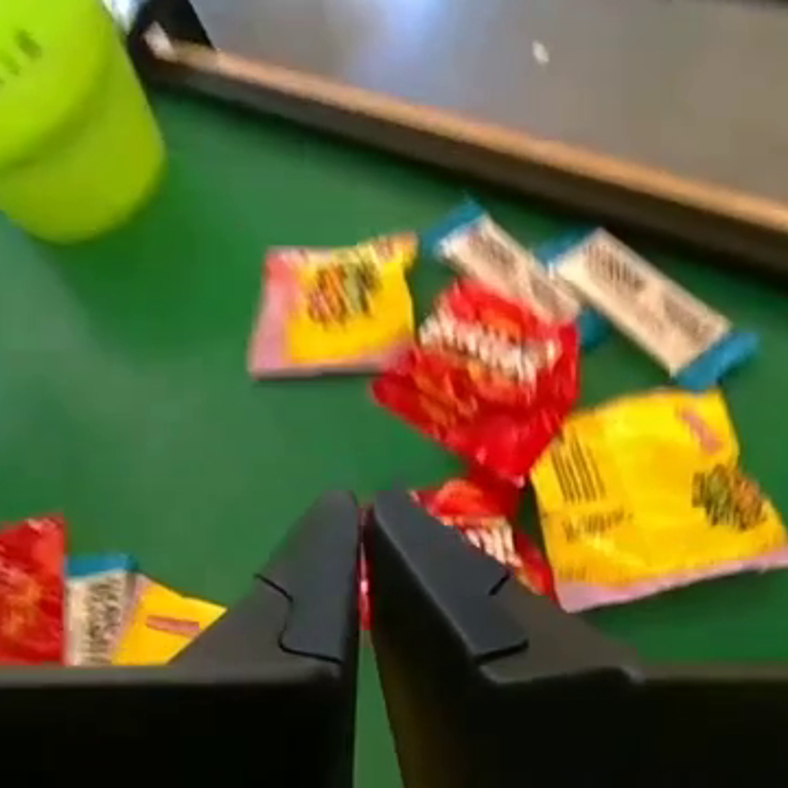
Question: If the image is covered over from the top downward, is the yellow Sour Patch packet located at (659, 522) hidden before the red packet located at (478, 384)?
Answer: no

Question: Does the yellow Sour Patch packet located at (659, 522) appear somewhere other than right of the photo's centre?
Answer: no

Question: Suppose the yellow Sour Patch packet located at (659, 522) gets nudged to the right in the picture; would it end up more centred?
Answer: no

